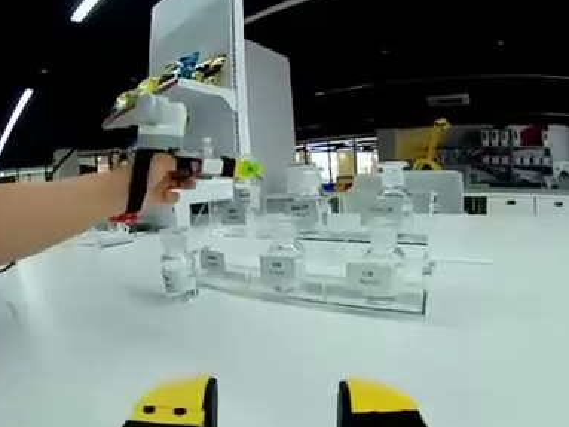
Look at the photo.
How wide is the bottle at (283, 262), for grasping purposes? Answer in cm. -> roughly 4.7 centimetres
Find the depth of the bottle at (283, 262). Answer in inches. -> roughly 14.6 inches
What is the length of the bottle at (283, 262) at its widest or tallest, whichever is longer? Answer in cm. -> roughly 9.0 centimetres
